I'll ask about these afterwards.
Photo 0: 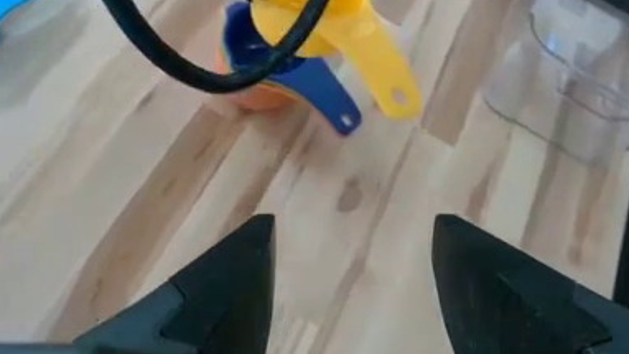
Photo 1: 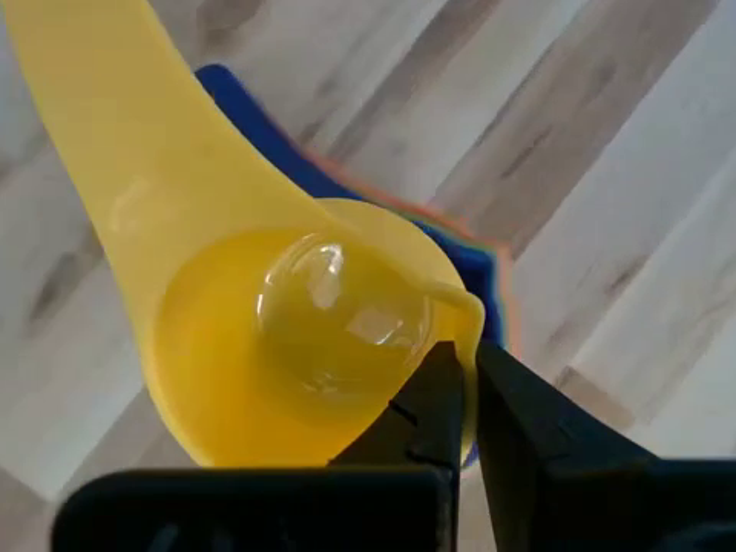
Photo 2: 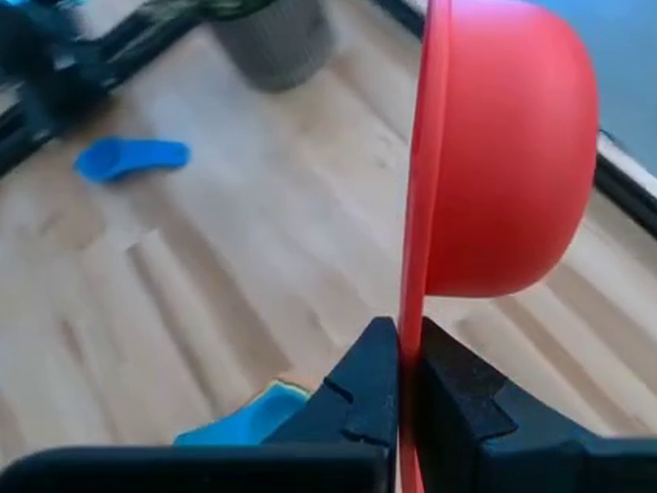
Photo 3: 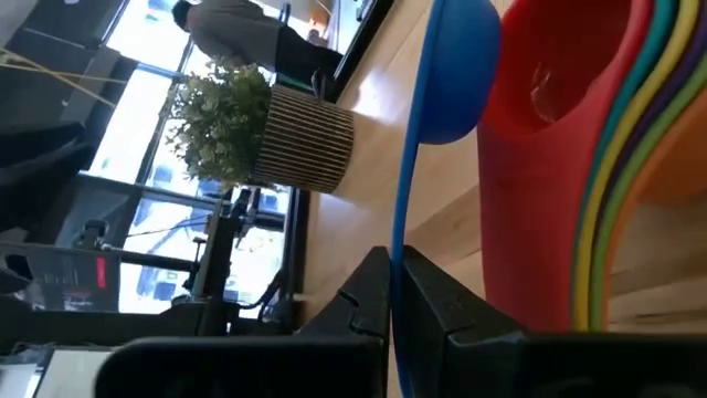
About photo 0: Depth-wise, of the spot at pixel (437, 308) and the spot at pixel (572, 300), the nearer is the spot at pixel (572, 300).
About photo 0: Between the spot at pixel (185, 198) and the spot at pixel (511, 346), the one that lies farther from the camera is the spot at pixel (185, 198).
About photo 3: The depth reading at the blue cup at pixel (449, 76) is 9.9 cm.
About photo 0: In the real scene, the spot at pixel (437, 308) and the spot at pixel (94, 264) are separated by 27.1 cm, point to point.
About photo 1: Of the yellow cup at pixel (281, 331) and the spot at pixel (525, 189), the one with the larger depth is the spot at pixel (525, 189).
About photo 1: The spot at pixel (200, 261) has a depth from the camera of 10.3 cm.
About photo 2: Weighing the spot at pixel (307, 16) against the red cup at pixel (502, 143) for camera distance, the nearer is the red cup at pixel (502, 143).
